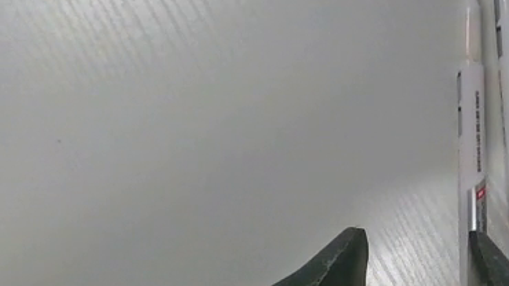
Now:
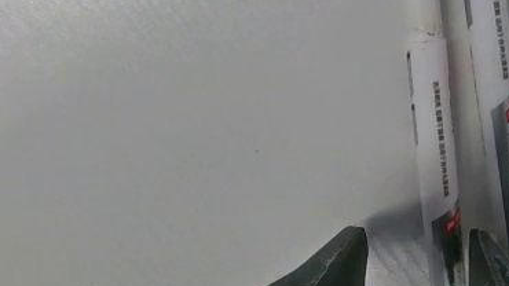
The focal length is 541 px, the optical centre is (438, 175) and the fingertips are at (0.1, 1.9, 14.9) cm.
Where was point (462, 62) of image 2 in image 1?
[492, 81]
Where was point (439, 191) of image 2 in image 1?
[474, 168]
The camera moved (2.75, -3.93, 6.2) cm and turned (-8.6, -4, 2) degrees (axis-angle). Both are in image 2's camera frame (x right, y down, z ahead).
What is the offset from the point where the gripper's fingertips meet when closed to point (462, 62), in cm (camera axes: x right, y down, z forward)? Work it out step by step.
Same point in image 1: (492, 81)
Lens distortion: small
Without the rotation = (492, 81) rotated by (8.6, 4, -2) degrees = (528, -10)
Shift in y = -10 - 62 = -72 px
Pixels from centre = -10 - 175 = -185 px
Depth = (focal length * move down - pixels from centre * move ahead) / shift = (541 * (-3.93) - (-185) * 6.2) / (-72) = (-2126.13 - (-1147)) / (-72) = -979.13 / (-72) = 13.6 cm
Right of the camera = (x - centre x) * depth / focal length = (462 - 438) * 13.6 / 541 = 0.6 cm
Down from the camera = (y - centre y) * depth / focal length = (62 - 175) * 13.6 / 541 = -2.8 cm
Offset = (right, down, depth) - fingertips = (0.6, -2.8, 13.6) - (0.1, 1.9, 14.9) = (0.5, -4.7, -1.3) cm
Between the fingers? no
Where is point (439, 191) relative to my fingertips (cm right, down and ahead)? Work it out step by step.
Same point in image 1: (474, 168)
Lens distortion: small
Without the rotation = (474, 168) rotated by (8.6, 4, -2) degrees = (511, 84)
Shift in y = 84 - 191 = -107 px
Pixels from centre = 84 - 175 = -91 px
Depth = (focal length * move down - pixels from centre * move ahead) / shift = (541 * (-3.93) - (-91) * 6.2) / (-107) = (-2126.13 - (-564.2)) / (-107) = -1561.93 / (-107) = 14.6 cm
Right of the camera = (x - centre x) * depth / focal length = (439 - 438) * 14.6 / 541 = 0.0 cm
Down from the camera = (y - centre y) * depth / focal length = (191 - 175) * 14.6 / 541 = 0.4 cm
Offset = (right, down, depth) - fingertips = (0.0, 0.4, 14.6) - (0.1, 1.9, 14.9) = (-0.1, -1.5, -0.3) cm
Between the fingers? maybe
